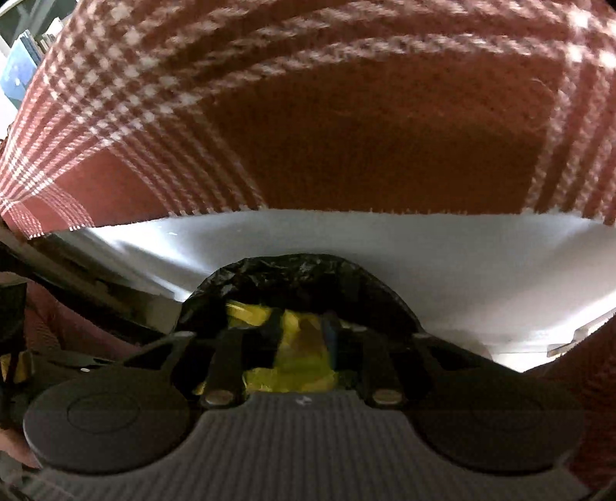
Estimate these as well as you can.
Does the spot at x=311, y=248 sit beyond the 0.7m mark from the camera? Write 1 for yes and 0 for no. 0
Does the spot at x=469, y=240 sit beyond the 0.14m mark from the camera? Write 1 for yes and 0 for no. 1
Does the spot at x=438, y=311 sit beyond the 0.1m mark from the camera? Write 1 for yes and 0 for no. 1
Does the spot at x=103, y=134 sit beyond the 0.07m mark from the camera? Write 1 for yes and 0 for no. 1
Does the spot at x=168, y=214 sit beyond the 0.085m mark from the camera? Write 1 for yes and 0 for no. 1
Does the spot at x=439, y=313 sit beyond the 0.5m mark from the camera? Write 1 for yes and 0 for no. 0
